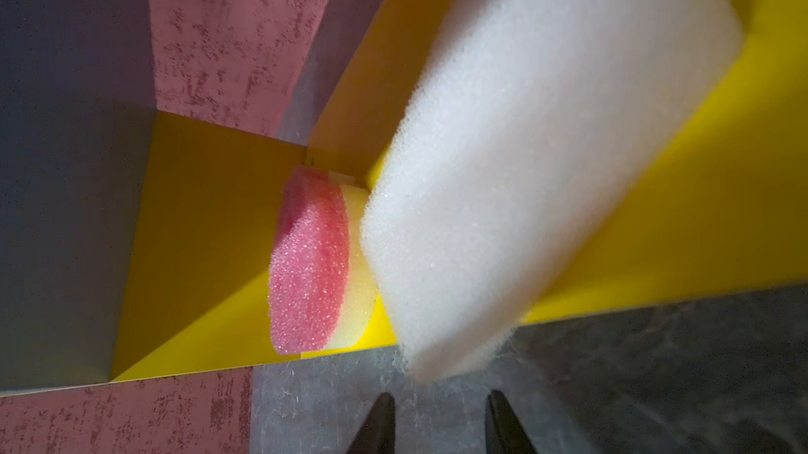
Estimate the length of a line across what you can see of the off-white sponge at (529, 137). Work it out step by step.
True size ≈ 7.4 cm
Edges: (430, 55), (615, 207)
Apparent size = √((615 - 430)² + (207 - 55)²) = 239 px
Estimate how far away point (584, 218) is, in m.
0.085
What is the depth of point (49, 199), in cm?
12.7
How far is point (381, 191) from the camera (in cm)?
13.0
